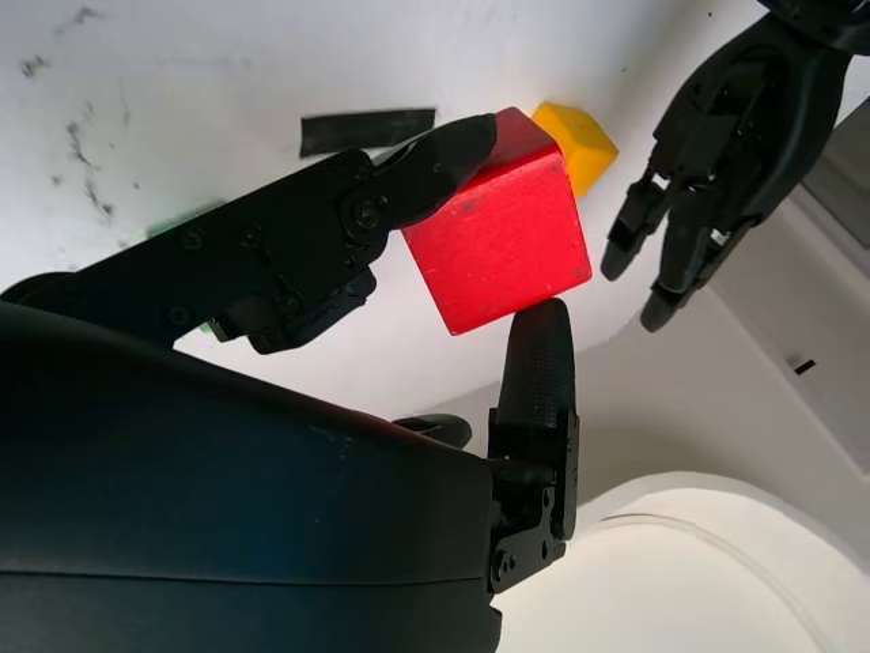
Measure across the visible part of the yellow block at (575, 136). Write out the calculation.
True span ≈ 5.7 cm
Edges: (559, 105), (598, 177)
Span in pixels = √((598 - 559)² + (177 - 105)²) = 82 px
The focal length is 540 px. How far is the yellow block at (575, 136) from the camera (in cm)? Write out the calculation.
Depth = focal length × true span / span in pixels = 540 × 5.7 / 82 = 37.5 cm
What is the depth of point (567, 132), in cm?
35.1
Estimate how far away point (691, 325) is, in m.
1.529
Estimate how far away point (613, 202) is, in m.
0.559
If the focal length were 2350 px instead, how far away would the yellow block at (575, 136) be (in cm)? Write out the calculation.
Depth = focal length × true span / span in pixels = 2350 × 5.7 / 82 = 163.4 cm
